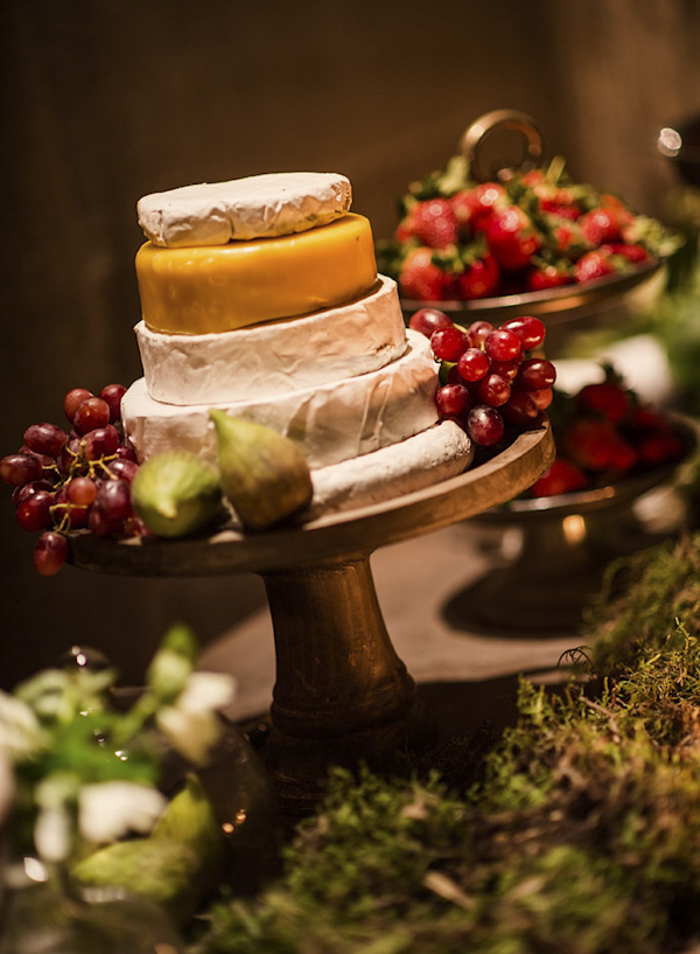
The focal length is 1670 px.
Planning a pinch grasp: is the bunch of red grapes at (489, 373) narrower than the 7 inches finger gap? -> Yep.
Determine whether the green fig at (166, 855) is wider than 0.93 inches. -> Yep.
I'd like to know the width of the cheese wheel tower. Tell me briefly. -> roughly 7 inches
Q: distance between the green fig at (166, 855) and the cheese wheel tower at (284, 338)? Tell me briefly. -> About 9 inches.
